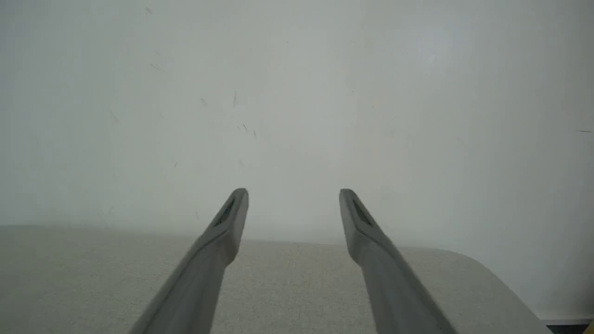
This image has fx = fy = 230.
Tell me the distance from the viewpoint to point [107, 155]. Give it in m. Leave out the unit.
0.501
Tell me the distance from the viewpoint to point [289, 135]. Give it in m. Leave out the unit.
0.455
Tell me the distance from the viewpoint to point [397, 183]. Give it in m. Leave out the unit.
0.477
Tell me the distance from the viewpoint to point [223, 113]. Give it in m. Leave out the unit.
0.446
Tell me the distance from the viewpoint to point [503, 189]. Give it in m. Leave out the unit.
0.453
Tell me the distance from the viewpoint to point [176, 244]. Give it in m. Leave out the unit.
0.410
